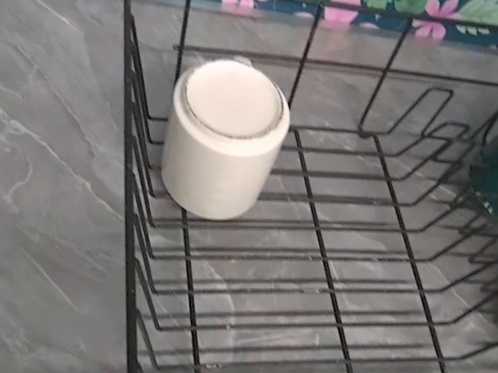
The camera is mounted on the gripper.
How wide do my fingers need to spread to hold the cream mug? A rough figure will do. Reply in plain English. Around 8 centimetres across.
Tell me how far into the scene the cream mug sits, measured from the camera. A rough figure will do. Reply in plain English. The camera is 34 centimetres from the cream mug.
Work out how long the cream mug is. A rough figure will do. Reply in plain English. It's about 11 centimetres long.
